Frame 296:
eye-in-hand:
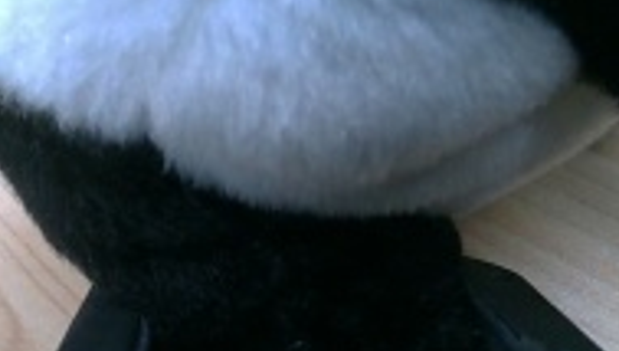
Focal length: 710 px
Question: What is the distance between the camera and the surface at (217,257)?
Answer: 6.8 centimeters

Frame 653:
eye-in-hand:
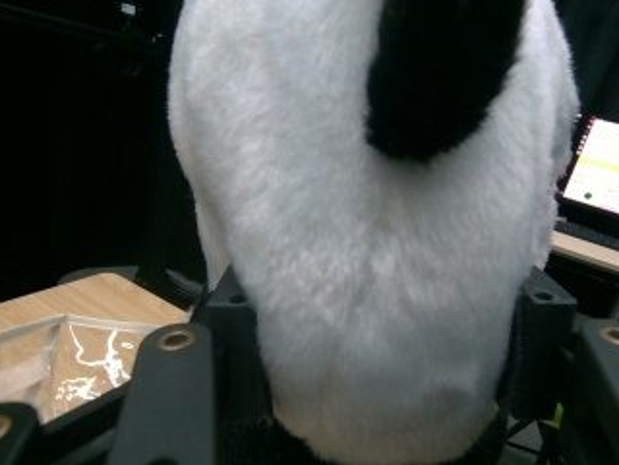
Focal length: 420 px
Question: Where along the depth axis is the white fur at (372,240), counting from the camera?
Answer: 6.4 centimeters

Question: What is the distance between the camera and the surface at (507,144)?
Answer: 6.2 centimeters

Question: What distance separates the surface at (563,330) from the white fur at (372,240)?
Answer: 3.7 centimeters

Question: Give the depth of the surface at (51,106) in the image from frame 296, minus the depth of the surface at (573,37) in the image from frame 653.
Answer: -172.6 centimeters

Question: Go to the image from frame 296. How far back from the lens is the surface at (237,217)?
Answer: 6.6 centimeters

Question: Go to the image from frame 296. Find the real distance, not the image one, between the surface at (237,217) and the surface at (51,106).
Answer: 2.1 centimeters

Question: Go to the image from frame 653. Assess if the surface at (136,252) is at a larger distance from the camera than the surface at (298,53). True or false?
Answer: true

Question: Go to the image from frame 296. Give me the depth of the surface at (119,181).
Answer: 7.1 centimeters

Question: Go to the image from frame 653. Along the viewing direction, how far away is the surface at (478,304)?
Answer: 6.6 centimeters

